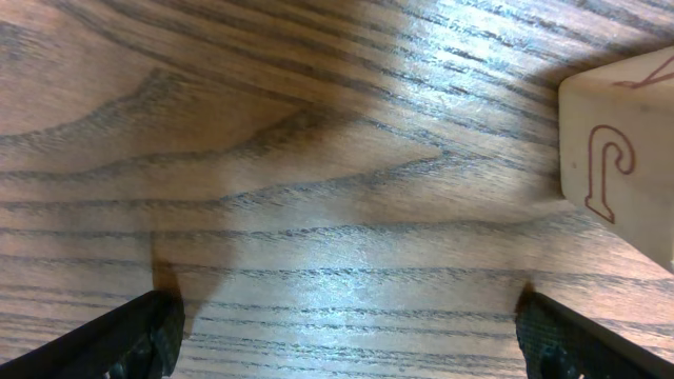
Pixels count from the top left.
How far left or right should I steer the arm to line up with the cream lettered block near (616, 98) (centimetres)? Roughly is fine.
5 cm to the right
